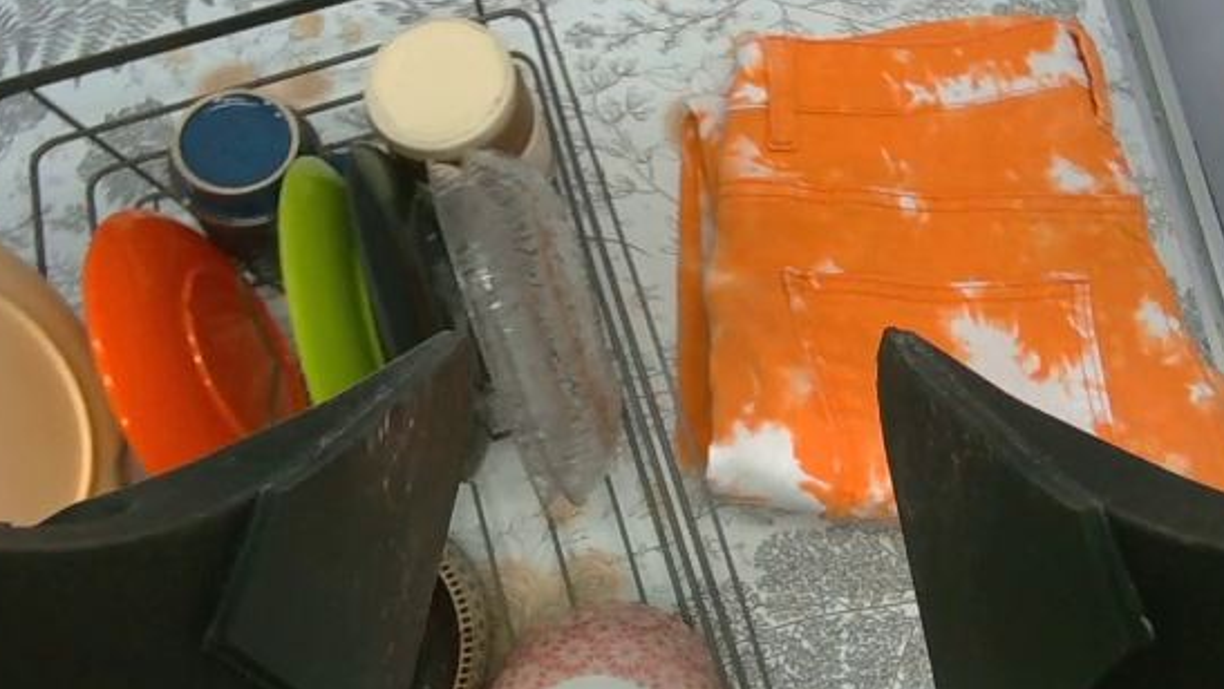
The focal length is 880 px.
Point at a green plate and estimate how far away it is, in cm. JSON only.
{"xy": [321, 265], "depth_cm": 31.2}
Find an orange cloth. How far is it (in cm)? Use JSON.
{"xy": [923, 180], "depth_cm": 43.3}
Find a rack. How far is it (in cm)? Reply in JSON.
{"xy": [23, 124], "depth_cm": 48.3}
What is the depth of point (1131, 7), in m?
0.525
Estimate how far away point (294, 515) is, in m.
0.082
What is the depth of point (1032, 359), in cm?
40.0
